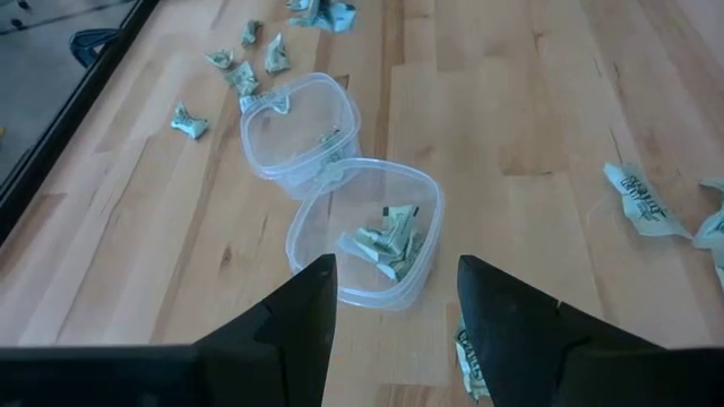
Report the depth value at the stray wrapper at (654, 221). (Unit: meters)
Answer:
0.213 m.
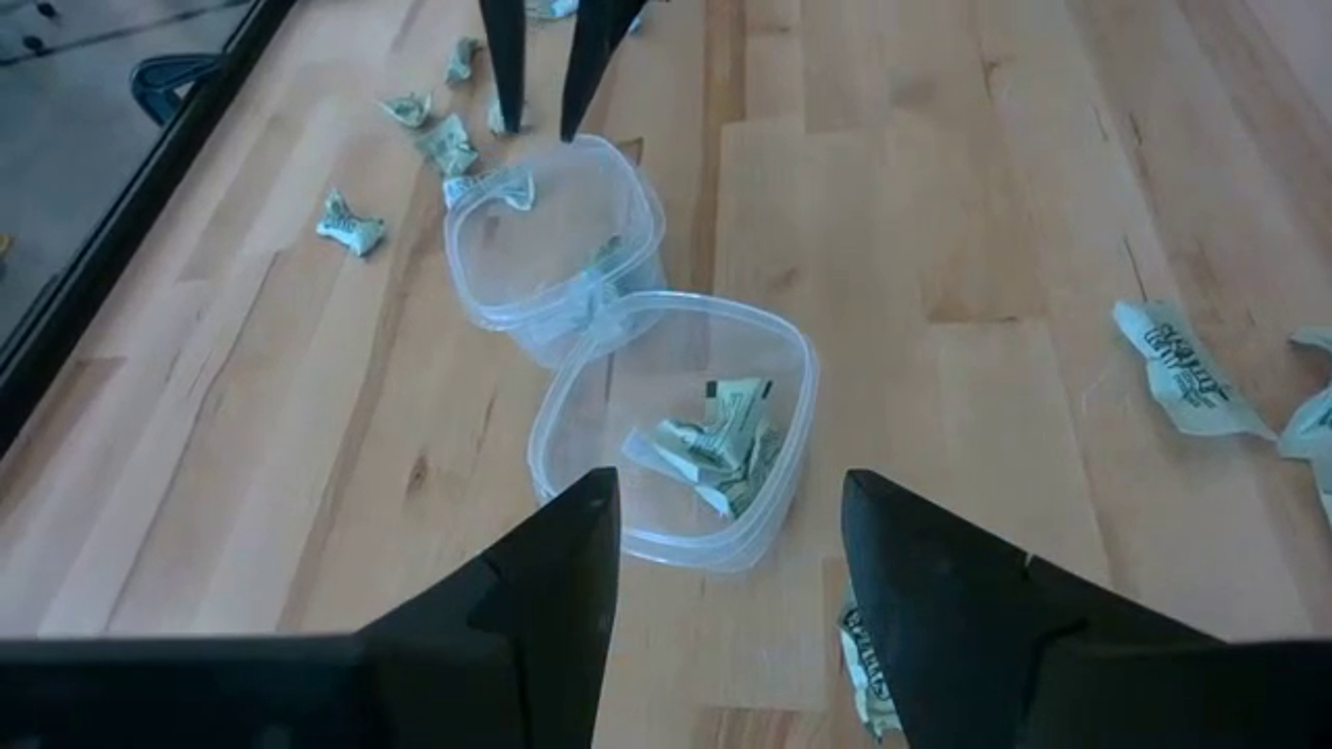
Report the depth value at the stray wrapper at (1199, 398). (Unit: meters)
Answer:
0.215 m.
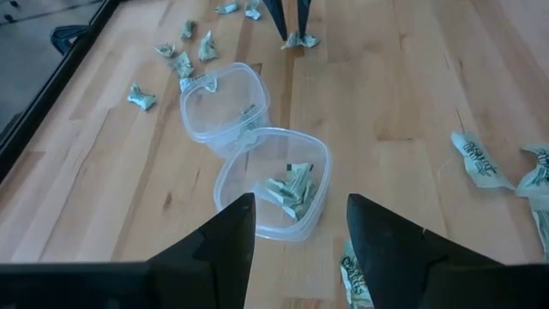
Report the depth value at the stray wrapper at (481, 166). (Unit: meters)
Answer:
0.223 m.
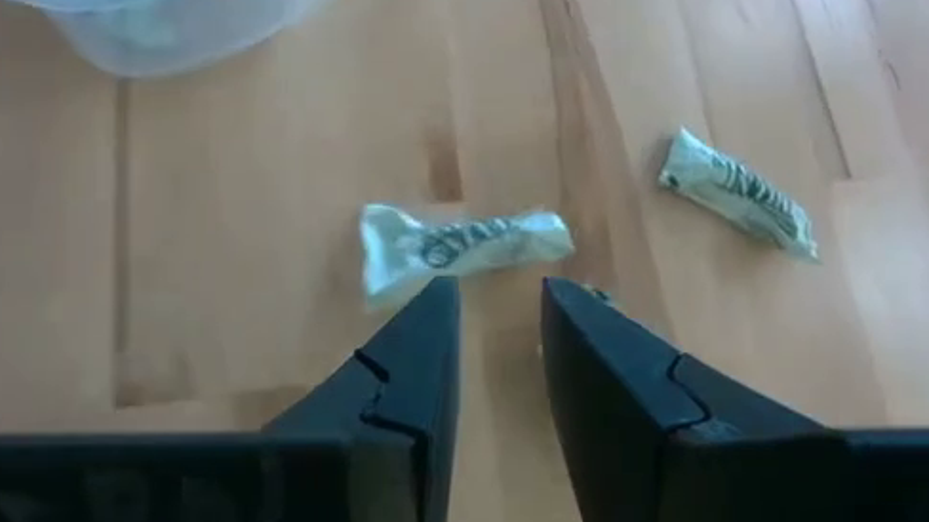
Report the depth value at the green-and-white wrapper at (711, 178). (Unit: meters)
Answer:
0.187 m.
